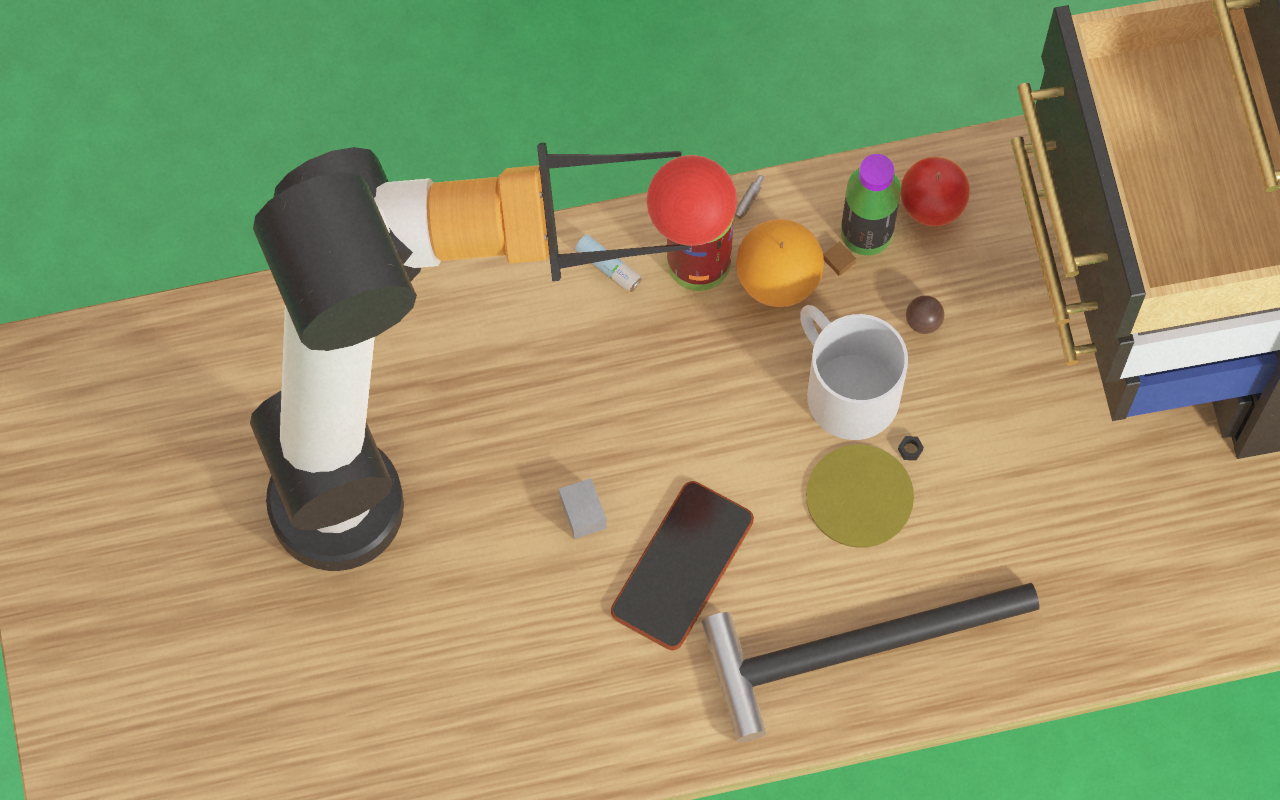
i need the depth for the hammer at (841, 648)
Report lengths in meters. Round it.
2.7 m.
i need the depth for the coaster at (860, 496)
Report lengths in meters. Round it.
2.8 m.
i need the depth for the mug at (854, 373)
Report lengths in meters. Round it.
2.8 m.
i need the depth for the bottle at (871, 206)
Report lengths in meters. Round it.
2.7 m.
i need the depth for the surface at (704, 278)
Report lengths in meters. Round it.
2.8 m.
